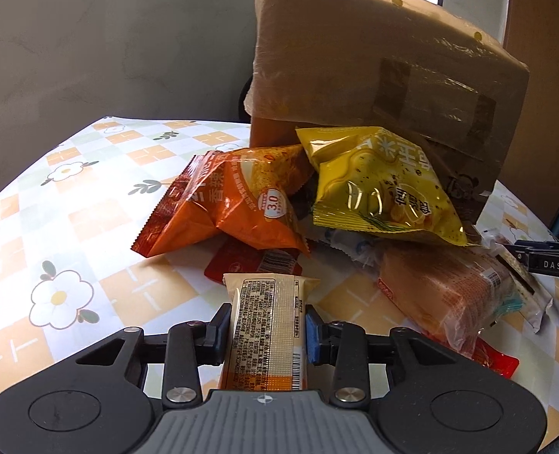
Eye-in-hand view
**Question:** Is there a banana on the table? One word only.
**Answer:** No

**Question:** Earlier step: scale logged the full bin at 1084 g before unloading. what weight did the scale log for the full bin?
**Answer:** 1084 g

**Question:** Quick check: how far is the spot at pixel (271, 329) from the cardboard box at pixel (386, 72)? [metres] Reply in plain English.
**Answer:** Somewhere around 0.220m.

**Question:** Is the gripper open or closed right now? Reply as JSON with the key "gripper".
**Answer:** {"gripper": "open"}

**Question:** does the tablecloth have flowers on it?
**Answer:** Yes, the tablecloth has a floral print.

